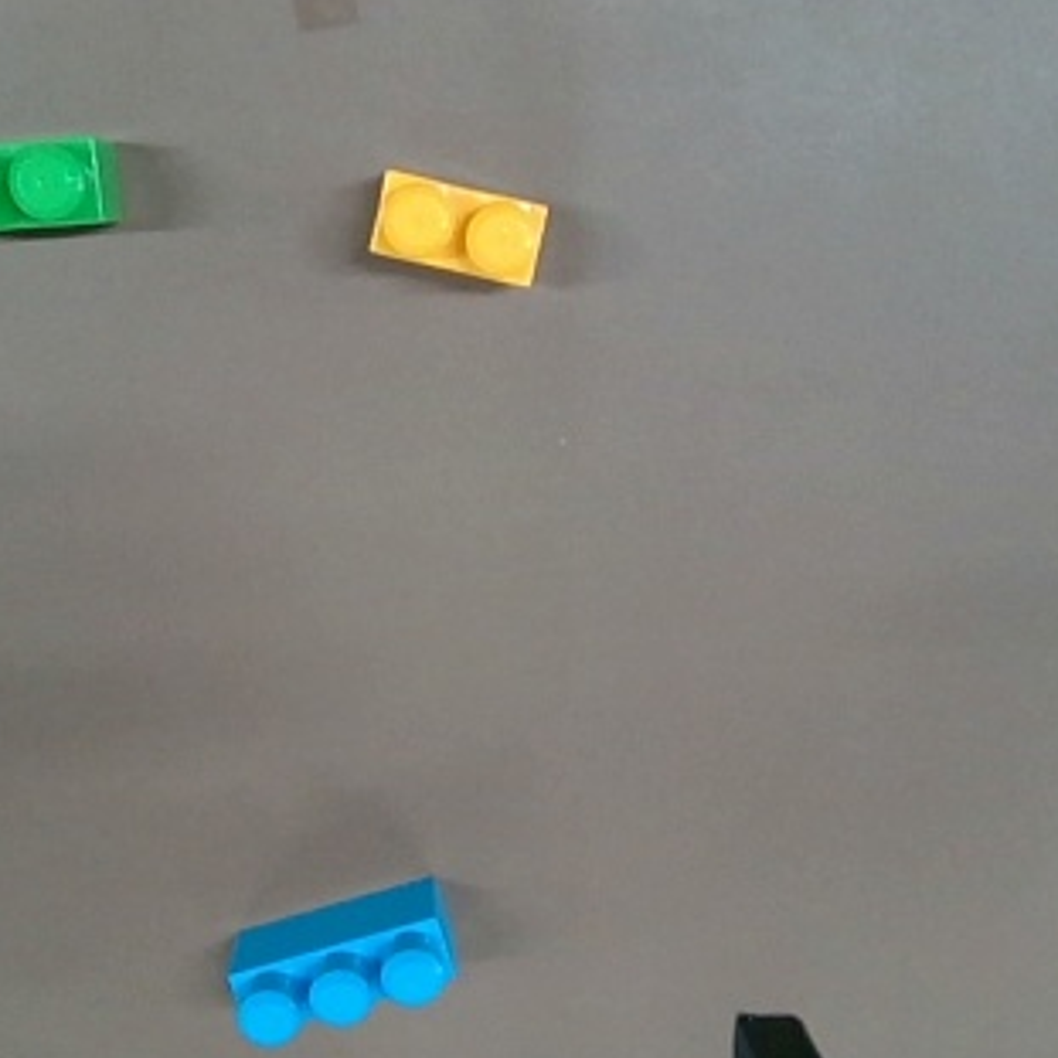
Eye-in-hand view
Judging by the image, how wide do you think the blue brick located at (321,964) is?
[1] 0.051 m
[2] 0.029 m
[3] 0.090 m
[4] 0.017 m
1
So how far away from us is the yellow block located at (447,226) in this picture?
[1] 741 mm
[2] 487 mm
2
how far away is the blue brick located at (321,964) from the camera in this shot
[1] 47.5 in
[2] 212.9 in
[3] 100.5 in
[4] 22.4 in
4
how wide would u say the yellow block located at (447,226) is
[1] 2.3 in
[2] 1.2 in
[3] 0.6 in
2
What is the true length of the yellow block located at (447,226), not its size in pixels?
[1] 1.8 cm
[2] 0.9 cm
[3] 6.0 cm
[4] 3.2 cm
3
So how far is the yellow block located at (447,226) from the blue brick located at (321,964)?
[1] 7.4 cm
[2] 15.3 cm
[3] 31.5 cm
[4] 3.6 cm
3
